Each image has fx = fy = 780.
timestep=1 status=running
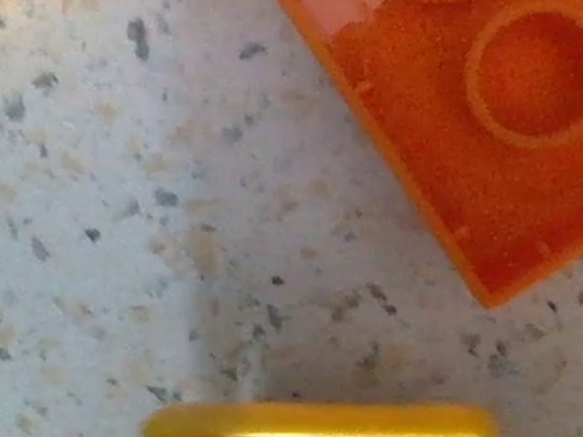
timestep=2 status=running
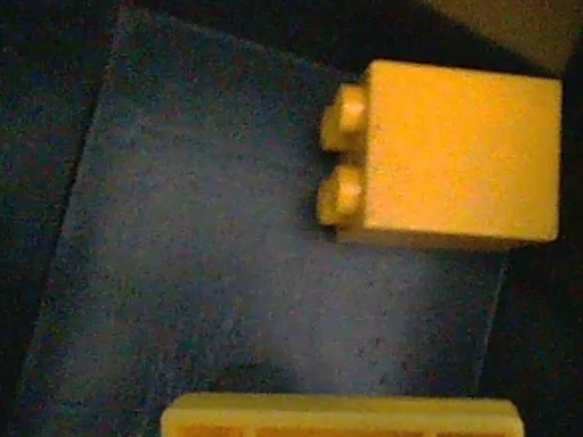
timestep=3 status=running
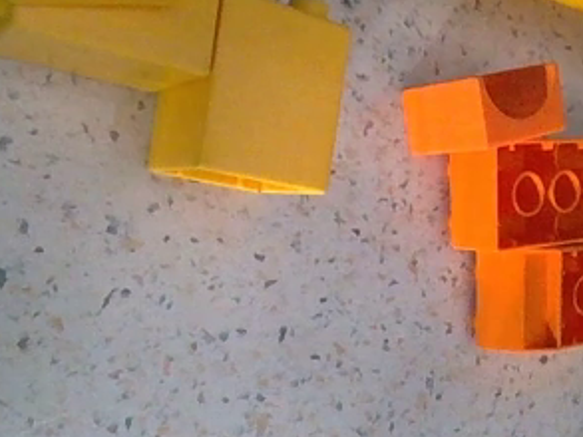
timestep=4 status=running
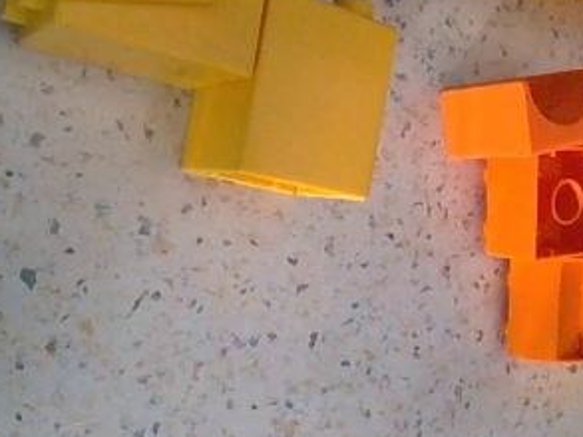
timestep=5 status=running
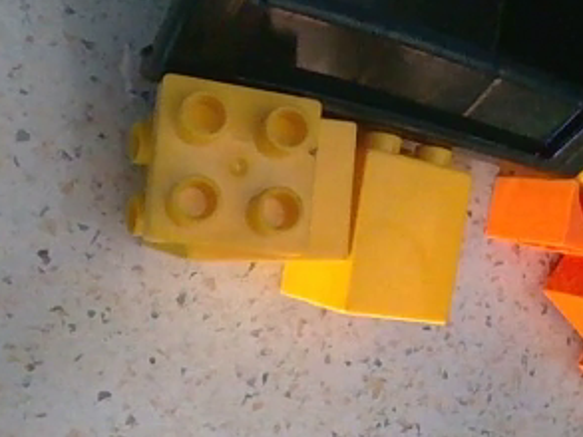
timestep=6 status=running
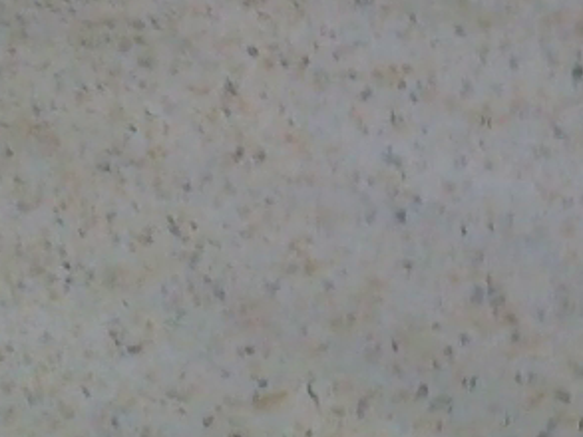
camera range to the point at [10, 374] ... 20.4 cm
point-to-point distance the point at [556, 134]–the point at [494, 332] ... 6.3 cm
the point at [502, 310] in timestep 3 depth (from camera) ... 23.0 cm
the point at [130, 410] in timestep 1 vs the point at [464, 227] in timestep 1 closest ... The point at [464, 227] in timestep 1
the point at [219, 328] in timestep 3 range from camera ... 19.8 cm
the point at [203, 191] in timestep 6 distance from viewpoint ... 22.4 cm
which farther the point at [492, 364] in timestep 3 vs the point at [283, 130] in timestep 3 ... The point at [492, 364] in timestep 3
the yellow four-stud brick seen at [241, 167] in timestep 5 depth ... 15.1 cm
